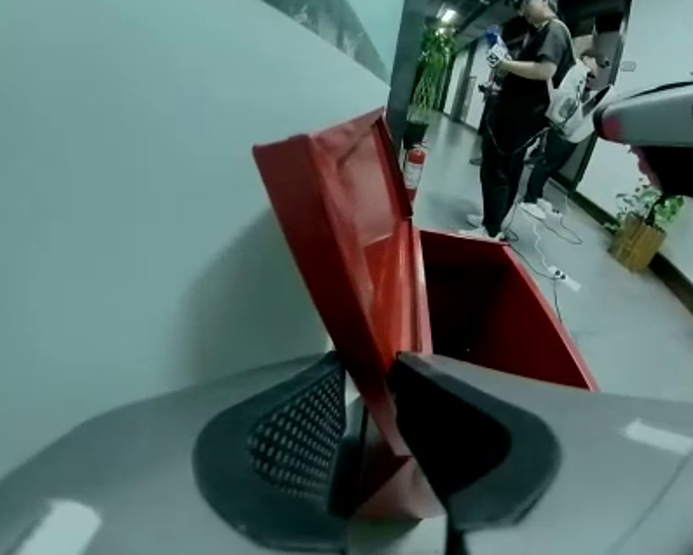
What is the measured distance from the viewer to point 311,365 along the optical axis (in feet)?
0.333

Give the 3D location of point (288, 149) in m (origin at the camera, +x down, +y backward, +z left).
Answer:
(-0.037, -0.071, 0.018)

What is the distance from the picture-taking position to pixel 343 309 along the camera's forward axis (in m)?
0.099

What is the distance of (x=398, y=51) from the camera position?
0.925m

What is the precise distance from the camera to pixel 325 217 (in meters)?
0.082

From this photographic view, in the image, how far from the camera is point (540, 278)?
4.536 ft

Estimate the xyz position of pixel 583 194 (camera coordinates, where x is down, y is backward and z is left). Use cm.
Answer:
(-96.9, -258.4, -316.3)

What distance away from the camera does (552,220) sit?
2.099 meters

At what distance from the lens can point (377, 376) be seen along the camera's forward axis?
11.0 cm

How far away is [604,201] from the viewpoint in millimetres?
2260

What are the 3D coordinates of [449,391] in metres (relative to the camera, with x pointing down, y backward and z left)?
(0.036, -0.077, -0.031)

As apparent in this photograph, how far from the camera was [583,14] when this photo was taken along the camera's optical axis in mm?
1972
